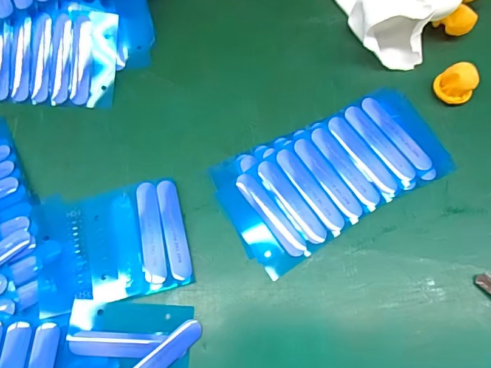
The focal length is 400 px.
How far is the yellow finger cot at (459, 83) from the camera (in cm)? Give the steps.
Edge pixels: (432, 83), (479, 83)
Real size ≈ 2.6 cm
Size in the image = 479 − 432 = 47 px
Depth = focal length × real size ÷ size in the image = 400 × 2.6 ÷ 47 = 22.1 cm
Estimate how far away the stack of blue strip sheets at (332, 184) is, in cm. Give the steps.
Edge pixels: (236, 230), (420, 116)
Real size ≈ 11.7 cm
Size in the image = √((420 − 236)² + (230 − 116)²) = 216 px
Depth = focal length × real size ÷ size in the image = 400 × 11.7 ÷ 216 = 21.7 cm
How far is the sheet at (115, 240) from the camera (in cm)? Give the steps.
Edge pixels: (38, 279), (189, 249)
Real size ≈ 7.7 cm
Size in the image = √((189 − 38)² + (279 − 249)²) = 154 px
Depth = focal length × real size ÷ size in the image = 400 × 7.7 ÷ 154 = 20.0 cm
